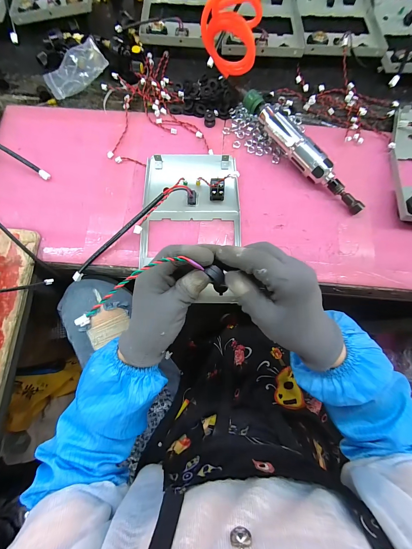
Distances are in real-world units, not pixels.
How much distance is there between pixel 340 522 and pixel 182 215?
36.5 cm

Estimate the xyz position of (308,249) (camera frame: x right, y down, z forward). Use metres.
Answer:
(0.156, -0.038, 0.356)

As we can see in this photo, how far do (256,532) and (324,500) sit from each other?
72 mm

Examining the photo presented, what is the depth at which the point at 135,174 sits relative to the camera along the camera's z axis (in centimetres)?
38.4

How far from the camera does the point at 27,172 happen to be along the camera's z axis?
0.384 m

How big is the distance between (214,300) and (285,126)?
28.5 centimetres

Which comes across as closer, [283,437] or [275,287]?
[275,287]

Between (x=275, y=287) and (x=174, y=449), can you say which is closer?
(x=275, y=287)

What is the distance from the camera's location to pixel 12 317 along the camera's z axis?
0.321 meters

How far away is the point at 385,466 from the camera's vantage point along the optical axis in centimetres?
25.2

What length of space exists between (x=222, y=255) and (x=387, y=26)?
64.1cm

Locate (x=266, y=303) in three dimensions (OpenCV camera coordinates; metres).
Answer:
(0.057, 0.027, 0.221)

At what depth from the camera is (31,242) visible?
349 millimetres

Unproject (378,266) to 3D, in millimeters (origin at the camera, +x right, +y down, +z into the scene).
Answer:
(262, -11, 357)

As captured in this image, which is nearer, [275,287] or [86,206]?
[275,287]

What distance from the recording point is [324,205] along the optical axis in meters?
0.374

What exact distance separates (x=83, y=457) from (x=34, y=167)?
0.411 m

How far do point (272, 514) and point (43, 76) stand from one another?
69.4cm

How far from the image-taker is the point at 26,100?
1.388 ft

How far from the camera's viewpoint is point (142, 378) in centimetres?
26.9

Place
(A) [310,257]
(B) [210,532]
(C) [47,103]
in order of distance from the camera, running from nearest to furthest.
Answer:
(B) [210,532]
(A) [310,257]
(C) [47,103]

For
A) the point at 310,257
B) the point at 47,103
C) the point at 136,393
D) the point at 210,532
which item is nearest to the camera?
the point at 210,532

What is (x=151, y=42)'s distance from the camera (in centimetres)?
43.2
